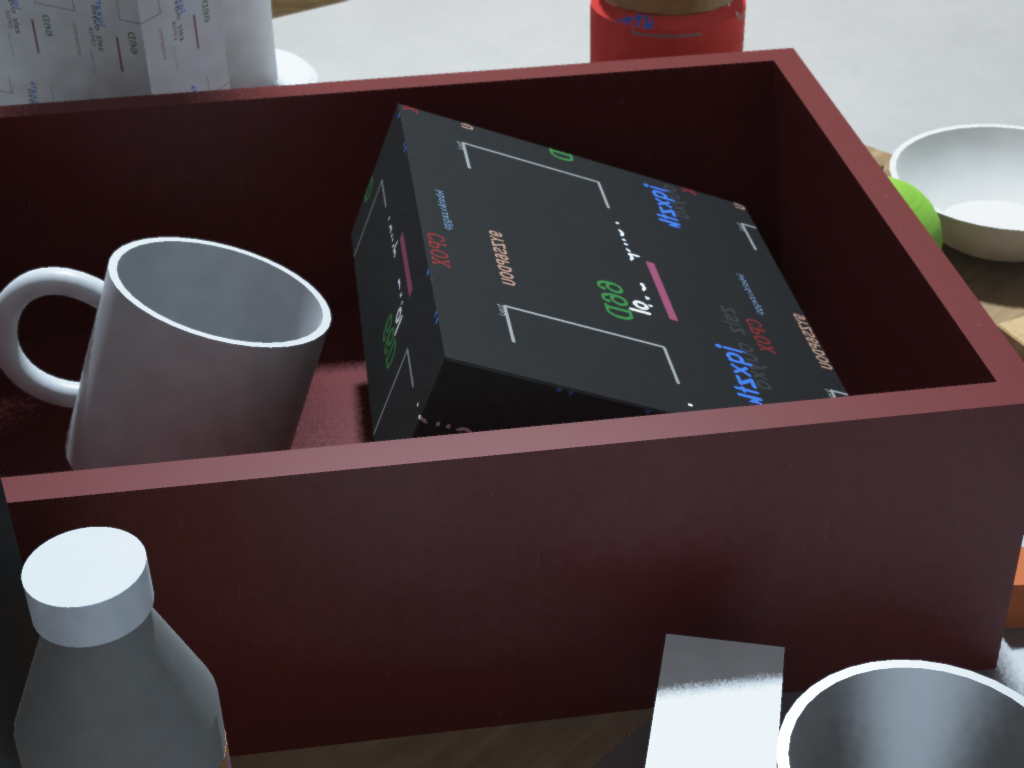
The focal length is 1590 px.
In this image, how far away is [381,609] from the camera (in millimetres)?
529

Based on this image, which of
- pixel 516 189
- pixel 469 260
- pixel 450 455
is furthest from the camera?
pixel 516 189

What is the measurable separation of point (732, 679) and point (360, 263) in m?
0.270

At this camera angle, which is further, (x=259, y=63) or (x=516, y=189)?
(x=259, y=63)

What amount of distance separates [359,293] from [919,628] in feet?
0.887

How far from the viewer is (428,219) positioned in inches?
24.07

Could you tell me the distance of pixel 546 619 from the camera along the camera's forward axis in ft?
1.776

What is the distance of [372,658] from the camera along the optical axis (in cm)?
54.1

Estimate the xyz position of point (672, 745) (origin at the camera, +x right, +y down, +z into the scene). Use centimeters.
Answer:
(5.0, 11.2, 49.2)

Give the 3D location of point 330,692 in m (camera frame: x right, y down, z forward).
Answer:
(-0.062, 0.106, 0.547)

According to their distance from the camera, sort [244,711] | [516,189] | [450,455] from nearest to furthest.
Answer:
[450,455] → [244,711] → [516,189]

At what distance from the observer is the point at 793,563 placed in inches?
21.36

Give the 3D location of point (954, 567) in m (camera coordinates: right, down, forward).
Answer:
(0.154, 0.064, 0.554)

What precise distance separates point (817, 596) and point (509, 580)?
110mm

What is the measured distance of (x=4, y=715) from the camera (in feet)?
1.532

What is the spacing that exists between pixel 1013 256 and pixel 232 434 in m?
0.430

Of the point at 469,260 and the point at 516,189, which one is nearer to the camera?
the point at 469,260

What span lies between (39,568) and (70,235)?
0.392 m

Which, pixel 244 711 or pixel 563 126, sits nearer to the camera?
pixel 244 711

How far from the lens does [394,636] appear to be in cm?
53.6

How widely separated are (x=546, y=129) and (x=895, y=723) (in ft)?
1.244

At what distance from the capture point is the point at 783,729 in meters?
0.433

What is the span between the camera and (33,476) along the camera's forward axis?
1.625ft
